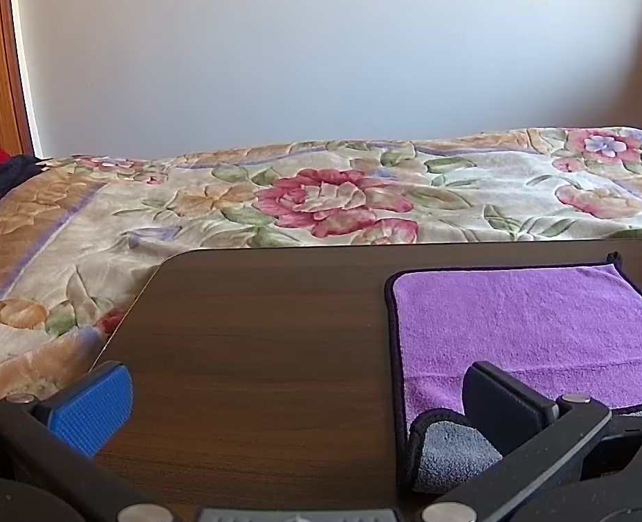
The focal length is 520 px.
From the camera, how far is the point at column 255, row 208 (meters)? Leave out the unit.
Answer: 0.815
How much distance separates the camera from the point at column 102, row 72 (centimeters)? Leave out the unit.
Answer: 170.0
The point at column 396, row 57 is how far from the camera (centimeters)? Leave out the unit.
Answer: 165.7
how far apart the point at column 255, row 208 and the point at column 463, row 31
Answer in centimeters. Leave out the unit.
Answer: 121.2
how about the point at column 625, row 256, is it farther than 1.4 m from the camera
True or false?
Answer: False
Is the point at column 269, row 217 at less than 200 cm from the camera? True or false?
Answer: True
